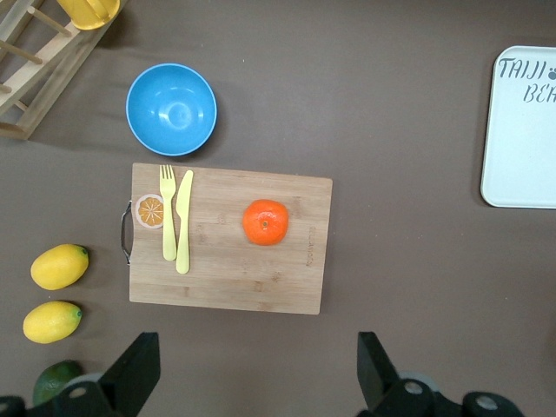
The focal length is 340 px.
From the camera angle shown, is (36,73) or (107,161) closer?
(36,73)

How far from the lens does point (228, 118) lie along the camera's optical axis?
1.827 ft

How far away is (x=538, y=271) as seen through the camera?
60.5 centimetres

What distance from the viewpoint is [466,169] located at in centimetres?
58.0

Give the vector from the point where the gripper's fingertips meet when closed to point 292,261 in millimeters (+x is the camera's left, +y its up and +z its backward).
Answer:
(-30, -23, -411)

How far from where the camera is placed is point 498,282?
60.5 cm

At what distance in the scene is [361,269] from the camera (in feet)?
1.947

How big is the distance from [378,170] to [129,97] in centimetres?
41.1

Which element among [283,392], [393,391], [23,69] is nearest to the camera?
[393,391]

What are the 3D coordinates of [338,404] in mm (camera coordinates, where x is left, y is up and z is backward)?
(-107, -357, -620)

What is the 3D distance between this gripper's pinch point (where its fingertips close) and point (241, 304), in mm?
431

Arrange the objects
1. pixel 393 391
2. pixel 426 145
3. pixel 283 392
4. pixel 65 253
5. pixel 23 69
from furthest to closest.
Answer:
pixel 283 392 > pixel 426 145 > pixel 65 253 > pixel 23 69 > pixel 393 391

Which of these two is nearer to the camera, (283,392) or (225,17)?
(225,17)

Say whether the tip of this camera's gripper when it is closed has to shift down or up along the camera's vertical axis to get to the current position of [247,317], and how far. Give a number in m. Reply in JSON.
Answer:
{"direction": "down", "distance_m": 0.125}

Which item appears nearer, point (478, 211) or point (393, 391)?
point (393, 391)

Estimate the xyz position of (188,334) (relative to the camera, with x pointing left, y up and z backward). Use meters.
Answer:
(0.165, -0.217, -0.596)

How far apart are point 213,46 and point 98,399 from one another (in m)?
0.552

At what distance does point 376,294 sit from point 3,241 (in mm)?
650

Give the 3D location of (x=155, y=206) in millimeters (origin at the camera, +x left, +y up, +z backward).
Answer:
(206, 9, -551)

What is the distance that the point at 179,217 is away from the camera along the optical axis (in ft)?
1.826

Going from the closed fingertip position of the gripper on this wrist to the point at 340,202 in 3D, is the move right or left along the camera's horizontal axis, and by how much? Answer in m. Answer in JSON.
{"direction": "right", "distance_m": 0.112}

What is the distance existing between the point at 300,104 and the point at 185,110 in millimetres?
187

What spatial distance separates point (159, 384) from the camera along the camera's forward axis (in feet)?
1.982

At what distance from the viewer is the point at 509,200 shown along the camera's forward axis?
0.585m

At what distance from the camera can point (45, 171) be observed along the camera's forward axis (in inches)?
21.87

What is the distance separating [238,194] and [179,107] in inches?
6.62

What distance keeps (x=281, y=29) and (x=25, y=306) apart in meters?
0.642
